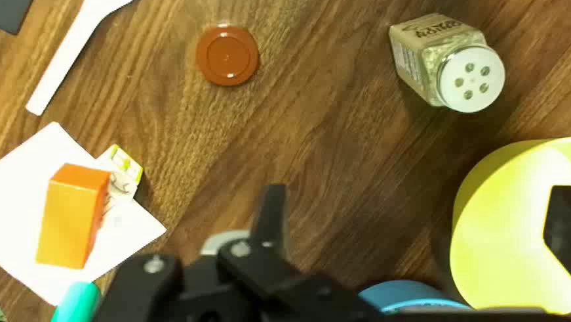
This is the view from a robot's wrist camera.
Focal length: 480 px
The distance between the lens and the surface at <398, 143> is 40.2 centimeters.
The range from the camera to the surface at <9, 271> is 42.2 centimeters.
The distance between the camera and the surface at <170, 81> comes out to 36.6 centimeters.
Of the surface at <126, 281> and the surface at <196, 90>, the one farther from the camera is the surface at <196, 90>.
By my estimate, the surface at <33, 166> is 38.4 centimeters from the camera.
